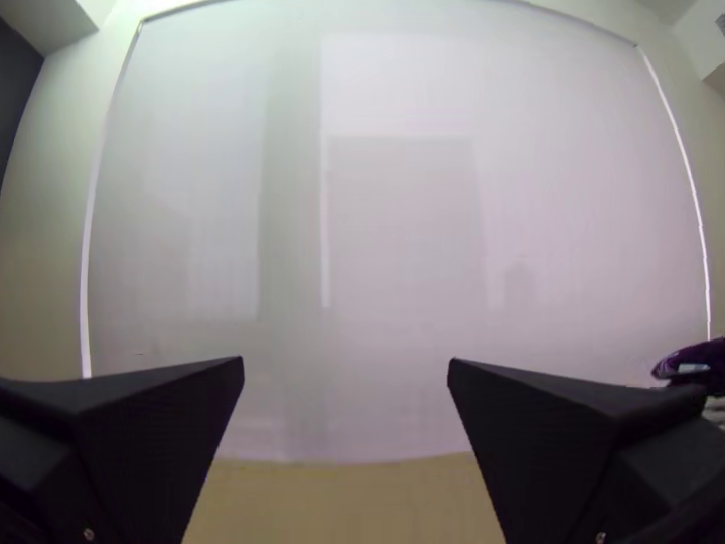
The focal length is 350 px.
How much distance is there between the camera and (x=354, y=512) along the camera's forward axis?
14.12 inches

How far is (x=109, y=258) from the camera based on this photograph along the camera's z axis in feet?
2.184

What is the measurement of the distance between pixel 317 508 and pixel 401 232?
52.9 centimetres

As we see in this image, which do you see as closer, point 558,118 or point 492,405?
point 492,405

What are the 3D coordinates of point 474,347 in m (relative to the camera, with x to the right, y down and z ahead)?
(0.234, 0.154, 0.684)

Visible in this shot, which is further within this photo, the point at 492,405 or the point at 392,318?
the point at 392,318

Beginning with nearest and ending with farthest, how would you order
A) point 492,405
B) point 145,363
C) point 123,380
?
point 123,380 < point 492,405 < point 145,363

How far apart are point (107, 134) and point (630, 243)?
1.462 m

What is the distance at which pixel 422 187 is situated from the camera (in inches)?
28.45

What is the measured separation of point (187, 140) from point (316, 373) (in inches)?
24.07

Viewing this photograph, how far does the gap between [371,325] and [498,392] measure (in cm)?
60.4

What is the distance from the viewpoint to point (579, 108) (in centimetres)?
78.8

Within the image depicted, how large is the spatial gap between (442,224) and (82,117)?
107.0 centimetres

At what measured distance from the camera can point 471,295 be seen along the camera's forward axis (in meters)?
0.698

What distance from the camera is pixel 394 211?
2.337 ft

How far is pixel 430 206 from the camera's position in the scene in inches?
28.28

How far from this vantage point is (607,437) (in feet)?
0.142

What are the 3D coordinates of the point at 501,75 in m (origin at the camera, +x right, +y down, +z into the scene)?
(0.385, -0.534, 0.781)

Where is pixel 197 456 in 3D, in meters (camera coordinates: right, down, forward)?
(-0.041, 0.047, 0.072)

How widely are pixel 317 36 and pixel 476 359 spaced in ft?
2.907

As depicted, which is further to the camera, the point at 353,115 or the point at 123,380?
the point at 353,115

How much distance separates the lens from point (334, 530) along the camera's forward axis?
31.5 centimetres

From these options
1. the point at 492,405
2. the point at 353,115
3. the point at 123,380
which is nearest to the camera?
the point at 123,380
